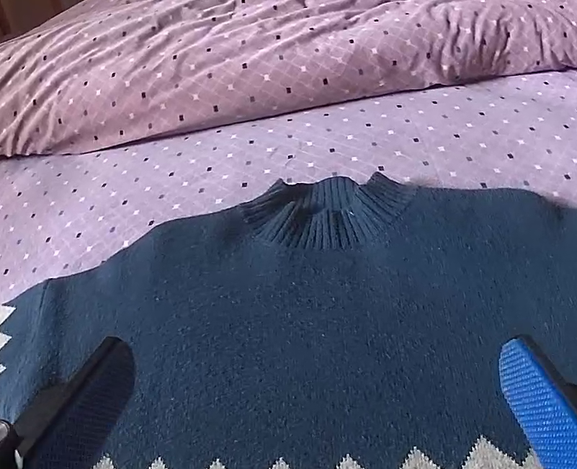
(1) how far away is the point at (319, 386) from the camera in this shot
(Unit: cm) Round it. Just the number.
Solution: 31
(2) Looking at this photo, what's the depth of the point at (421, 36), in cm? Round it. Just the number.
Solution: 59
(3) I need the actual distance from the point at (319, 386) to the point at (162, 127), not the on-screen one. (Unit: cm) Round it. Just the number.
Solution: 48
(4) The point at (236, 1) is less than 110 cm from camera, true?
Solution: Yes.
